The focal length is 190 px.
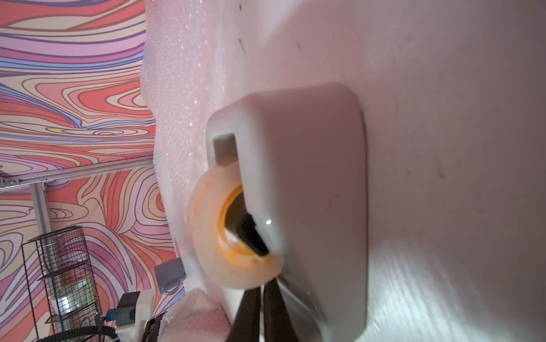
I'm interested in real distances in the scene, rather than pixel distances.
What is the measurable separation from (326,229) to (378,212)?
0.030m

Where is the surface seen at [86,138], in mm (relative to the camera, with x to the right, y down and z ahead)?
(-546, -92, 582)

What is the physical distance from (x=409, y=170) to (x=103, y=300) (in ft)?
3.438

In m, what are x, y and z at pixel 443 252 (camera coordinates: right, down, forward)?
(0.066, 0.028, 0.071)

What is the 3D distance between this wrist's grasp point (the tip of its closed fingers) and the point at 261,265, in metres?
0.025

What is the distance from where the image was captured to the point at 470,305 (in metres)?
0.068

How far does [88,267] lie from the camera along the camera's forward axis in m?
0.671

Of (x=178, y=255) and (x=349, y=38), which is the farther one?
(x=178, y=255)

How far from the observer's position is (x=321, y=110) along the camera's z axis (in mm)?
71

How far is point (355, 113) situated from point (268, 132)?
0.129 feet

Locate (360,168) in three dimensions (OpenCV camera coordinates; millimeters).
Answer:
(40, -1, 82)

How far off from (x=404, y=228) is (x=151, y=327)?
0.438 metres

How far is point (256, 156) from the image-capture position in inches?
2.57

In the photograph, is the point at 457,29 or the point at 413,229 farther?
the point at 413,229

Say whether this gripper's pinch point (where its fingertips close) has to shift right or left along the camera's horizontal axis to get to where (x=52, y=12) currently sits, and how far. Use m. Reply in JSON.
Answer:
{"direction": "left", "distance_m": 0.300}

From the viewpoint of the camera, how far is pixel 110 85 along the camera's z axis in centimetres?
41.8

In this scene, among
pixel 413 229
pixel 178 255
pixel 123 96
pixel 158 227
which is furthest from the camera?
pixel 158 227

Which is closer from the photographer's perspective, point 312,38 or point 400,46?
point 400,46

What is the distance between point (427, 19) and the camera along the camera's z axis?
0.060m

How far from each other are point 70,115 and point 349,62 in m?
0.649

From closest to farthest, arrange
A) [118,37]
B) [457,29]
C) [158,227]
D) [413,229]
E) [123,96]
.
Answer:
[457,29] → [413,229] → [118,37] → [123,96] → [158,227]

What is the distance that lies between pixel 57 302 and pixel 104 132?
20.27 inches

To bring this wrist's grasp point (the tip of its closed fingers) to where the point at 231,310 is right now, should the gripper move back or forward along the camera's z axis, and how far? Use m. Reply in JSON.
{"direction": "forward", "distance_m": 0.202}

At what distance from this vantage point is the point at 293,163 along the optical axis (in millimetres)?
67

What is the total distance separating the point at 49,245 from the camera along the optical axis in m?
0.641

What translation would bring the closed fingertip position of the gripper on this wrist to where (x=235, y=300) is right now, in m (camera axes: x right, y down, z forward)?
(-0.043, 0.121, 0.177)

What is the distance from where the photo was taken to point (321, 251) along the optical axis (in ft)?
0.252
